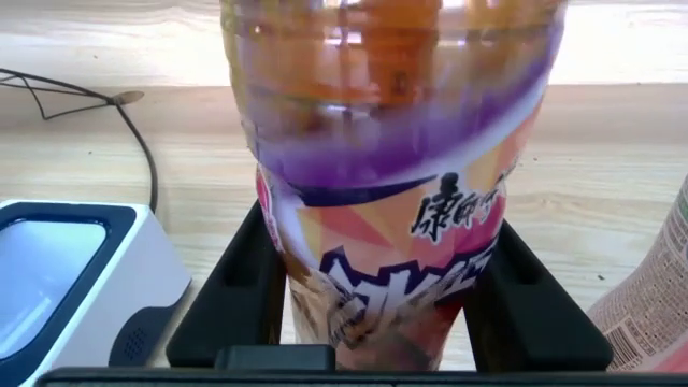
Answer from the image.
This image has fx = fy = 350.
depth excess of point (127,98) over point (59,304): 32.8 cm.
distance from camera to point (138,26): 44.6 cm.
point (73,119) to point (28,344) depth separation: 30.1 cm.
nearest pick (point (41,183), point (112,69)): Point (41,183).
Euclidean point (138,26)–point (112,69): 9.1 cm.
